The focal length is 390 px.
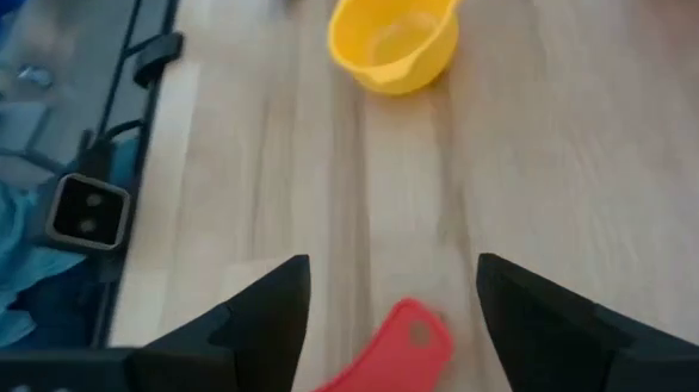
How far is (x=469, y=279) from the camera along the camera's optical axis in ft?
0.520

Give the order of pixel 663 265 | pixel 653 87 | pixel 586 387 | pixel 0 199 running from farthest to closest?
pixel 0 199
pixel 653 87
pixel 663 265
pixel 586 387

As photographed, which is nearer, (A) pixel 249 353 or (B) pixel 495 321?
(A) pixel 249 353

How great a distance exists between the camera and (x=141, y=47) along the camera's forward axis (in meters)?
0.363

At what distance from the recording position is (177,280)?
0.771 feet

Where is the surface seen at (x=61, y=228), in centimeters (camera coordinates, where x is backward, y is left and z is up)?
(-23.3, 17.4, -2.0)

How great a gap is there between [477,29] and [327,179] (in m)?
0.110

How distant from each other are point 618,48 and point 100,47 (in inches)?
108.97

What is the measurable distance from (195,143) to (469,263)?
20.7cm

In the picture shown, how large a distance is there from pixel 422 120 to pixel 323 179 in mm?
61

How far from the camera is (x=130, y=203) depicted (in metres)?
0.274

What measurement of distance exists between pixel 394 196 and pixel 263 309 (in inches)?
4.88

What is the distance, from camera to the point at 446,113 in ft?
0.625

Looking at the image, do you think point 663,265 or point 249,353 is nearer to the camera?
point 249,353

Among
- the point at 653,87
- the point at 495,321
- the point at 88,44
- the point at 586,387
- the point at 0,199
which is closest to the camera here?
the point at 586,387

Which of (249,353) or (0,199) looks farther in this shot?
(0,199)

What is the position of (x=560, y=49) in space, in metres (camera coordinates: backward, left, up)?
(-0.175, -0.096, 0.067)

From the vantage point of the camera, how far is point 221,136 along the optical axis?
0.866 feet

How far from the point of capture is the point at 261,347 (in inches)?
2.67

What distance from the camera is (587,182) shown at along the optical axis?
5.93 inches

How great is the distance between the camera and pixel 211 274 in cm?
22.4

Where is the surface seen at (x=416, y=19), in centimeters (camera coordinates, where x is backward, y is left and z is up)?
(-20.9, -3.6, 9.5)
